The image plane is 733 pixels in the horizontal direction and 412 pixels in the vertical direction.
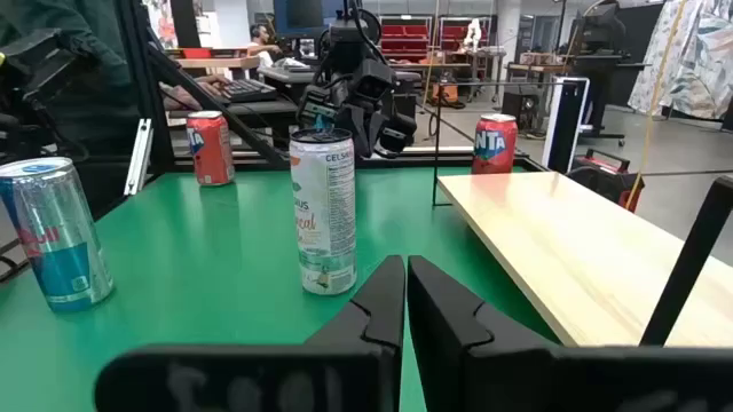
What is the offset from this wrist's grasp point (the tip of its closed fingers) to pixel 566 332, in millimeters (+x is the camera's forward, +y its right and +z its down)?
(160, 133, 73)

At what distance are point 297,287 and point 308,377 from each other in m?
0.381

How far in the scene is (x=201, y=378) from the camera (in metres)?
0.034

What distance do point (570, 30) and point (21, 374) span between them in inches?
214.52

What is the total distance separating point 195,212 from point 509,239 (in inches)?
18.23

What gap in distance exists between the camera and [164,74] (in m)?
0.681

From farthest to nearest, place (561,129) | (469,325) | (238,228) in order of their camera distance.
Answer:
(561,129) → (238,228) → (469,325)

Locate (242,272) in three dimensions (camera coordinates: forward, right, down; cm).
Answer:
(42.3, -14.6, 7.5)

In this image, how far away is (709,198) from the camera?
158mm

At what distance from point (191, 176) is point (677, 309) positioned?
0.761 metres

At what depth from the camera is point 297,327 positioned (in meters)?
0.343

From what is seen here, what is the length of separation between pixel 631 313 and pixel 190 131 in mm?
661

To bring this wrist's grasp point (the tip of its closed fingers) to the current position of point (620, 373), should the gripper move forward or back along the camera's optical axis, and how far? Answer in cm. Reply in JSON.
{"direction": "back", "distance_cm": 7.5}

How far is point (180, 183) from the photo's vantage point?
2.299ft

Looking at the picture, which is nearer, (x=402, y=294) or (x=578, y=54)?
(x=402, y=294)

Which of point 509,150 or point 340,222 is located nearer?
point 340,222

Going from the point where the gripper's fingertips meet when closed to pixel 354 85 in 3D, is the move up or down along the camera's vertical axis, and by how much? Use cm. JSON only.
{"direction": "up", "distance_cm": 19.9}

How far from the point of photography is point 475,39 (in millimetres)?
4632

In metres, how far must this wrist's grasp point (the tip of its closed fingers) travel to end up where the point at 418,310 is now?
0.023

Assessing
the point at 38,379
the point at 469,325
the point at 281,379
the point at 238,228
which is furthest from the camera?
the point at 238,228

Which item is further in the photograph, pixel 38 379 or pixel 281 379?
pixel 38 379

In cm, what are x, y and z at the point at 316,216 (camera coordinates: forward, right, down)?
(33.5, -4.8, 0.8)

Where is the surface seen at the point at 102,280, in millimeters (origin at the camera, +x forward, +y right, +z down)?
(371, -271, 74)

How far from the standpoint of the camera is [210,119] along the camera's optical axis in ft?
2.183

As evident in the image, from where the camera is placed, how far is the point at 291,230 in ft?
1.681

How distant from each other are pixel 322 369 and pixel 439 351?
44 mm

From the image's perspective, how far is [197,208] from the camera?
59.4 cm
